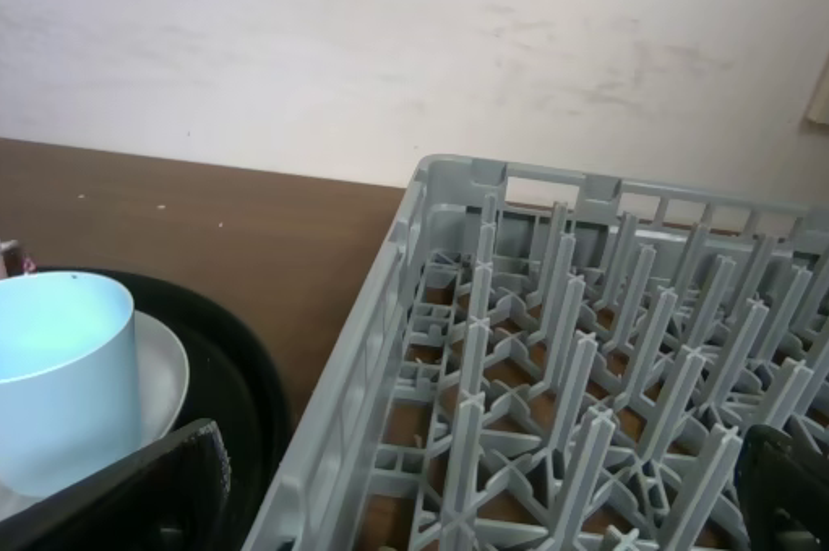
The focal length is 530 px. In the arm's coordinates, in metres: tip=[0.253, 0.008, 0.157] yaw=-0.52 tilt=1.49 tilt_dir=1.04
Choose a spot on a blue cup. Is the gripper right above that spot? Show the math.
Blue cup: at (41, 375)
Going straight down, the gripper lands: below the image
Error right in the image ≈ -0.163 m
Error up in the image ≈ 0.089 m
Image right, in the arm's axes = (cos(yaw), sin(yaw)) = (cos(-0.52), sin(-0.52)) = (0.868, -0.497)
Image up, in the arm's axes = (-sin(yaw), cos(yaw)) = (0.497, 0.868)
Move = error right · image right + error up · image up = -0.163 · (0.868, -0.497) + 0.089 · (0.497, 0.868) = (-0.097, 0.158) m
New position = tip + move = (0.253, 0.008) + (-0.097, 0.158) = (0.156, 0.166) m
Length of the move = √((-0.097)² + 0.158²) = 0.185 m
Lined up (within 0.02 m)? 0.185 ≥ 0.02, so no
